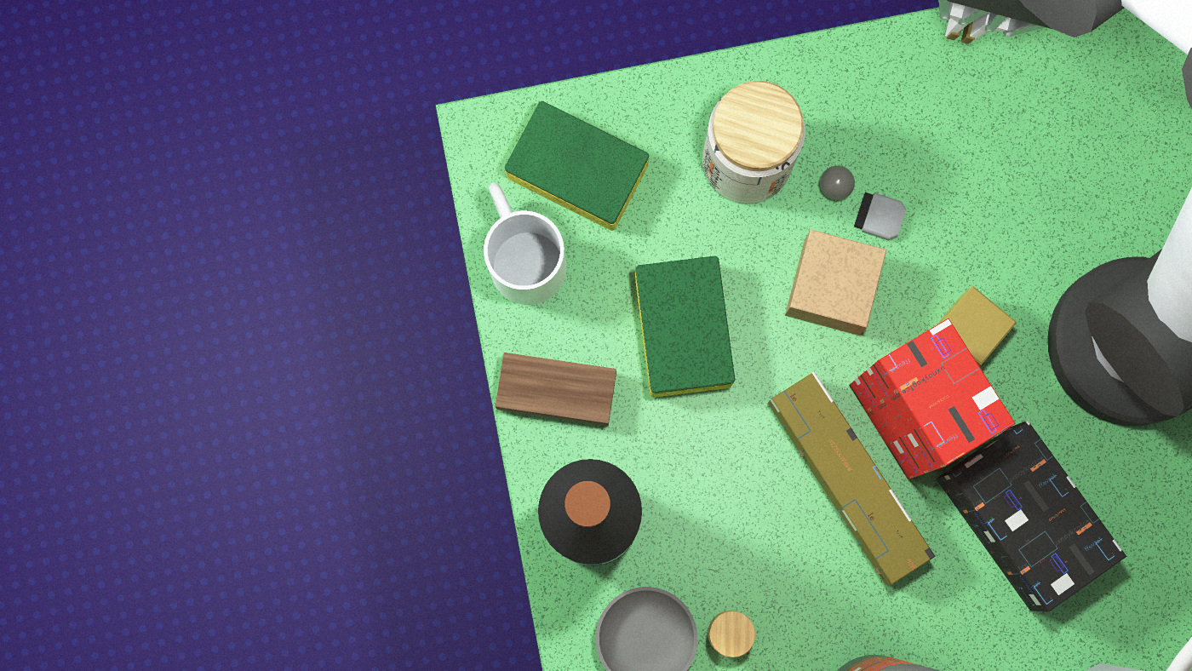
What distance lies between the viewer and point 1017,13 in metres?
1.159

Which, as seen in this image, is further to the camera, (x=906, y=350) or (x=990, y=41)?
(x=990, y=41)

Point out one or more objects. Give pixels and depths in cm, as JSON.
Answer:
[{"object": "sponge", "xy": [684, 326], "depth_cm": 138.1}, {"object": "box", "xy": [1031, 518], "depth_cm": 133.0}]

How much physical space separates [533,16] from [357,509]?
28.73 inches

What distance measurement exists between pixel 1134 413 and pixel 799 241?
0.312 meters

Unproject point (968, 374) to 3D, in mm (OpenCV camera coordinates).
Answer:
(280, 29, 1246)

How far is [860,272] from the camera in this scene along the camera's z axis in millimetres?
1378

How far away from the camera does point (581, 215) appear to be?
1.430 meters

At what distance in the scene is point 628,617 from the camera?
1.380 m

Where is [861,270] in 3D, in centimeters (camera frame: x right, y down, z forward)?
(22.0, -5.4, 137.8)

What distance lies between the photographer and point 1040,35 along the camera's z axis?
145.4 centimetres

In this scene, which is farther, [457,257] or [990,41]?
[457,257]

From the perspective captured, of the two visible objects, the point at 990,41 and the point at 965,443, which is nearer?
the point at 965,443

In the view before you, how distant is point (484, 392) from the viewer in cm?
226.2

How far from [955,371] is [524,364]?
360mm

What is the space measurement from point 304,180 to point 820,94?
104.9 cm

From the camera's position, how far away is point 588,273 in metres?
1.427

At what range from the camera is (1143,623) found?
54.28 inches
